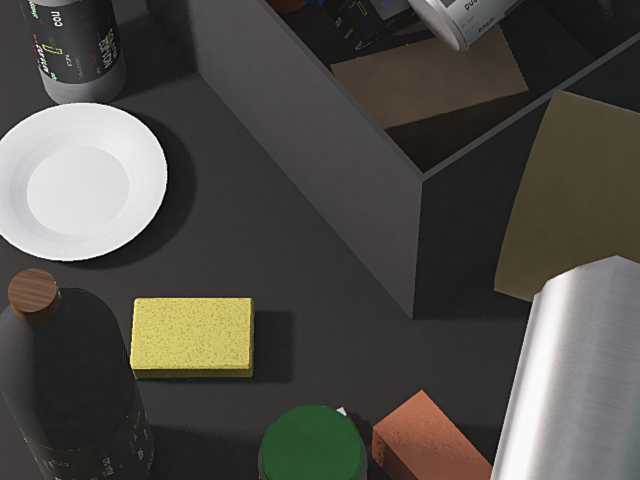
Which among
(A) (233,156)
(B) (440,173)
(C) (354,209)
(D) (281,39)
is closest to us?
(B) (440,173)

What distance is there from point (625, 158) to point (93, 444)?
0.593 meters

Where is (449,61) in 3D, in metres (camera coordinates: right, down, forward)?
(0.108, -0.148, 1.270)

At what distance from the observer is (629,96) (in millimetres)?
1204

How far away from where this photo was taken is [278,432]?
3.602 ft

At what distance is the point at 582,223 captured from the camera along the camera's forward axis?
1.792 feet

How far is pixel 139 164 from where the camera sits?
1335 millimetres

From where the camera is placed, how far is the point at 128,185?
4.369 ft

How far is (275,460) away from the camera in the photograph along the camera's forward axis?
108.7cm

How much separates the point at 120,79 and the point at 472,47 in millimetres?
323

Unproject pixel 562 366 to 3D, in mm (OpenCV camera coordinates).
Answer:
(86, 45, 540)

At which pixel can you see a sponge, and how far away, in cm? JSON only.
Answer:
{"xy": [193, 339], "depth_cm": 123.3}

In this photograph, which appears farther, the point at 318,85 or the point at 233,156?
the point at 233,156

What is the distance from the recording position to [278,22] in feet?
3.759

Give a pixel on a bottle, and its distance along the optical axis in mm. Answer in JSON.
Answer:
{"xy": [72, 384], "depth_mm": 978}

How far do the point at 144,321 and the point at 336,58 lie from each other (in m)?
0.304

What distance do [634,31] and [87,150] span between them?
19.15 inches

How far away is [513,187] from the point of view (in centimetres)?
119.1

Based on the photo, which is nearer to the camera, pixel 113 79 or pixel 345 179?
pixel 345 179
